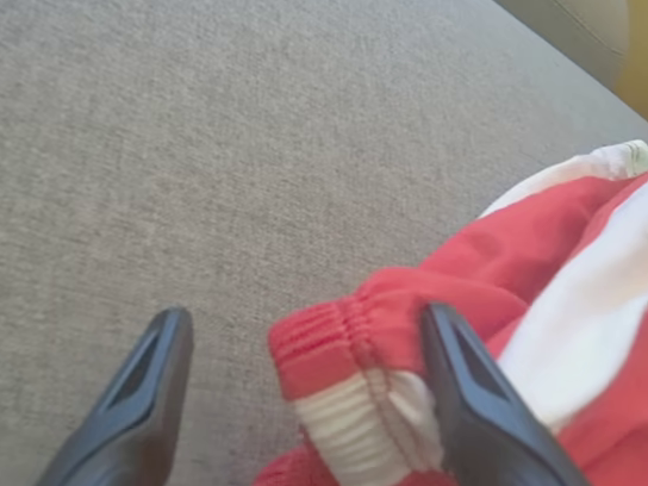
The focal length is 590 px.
### State how much farther from the camera point (x=335, y=179) is than point (x=259, y=441).
~4 cm

### Need depth of point (x=351, y=24) from the camera.
~22 cm

### Which one is deeper in the image, point (x=108, y=166) or point (x=72, y=381)?
point (x=108, y=166)

### what is distance of point (x=362, y=393) to the camera
~10 cm

### What's the depth to point (x=27, y=107)?
~13 cm

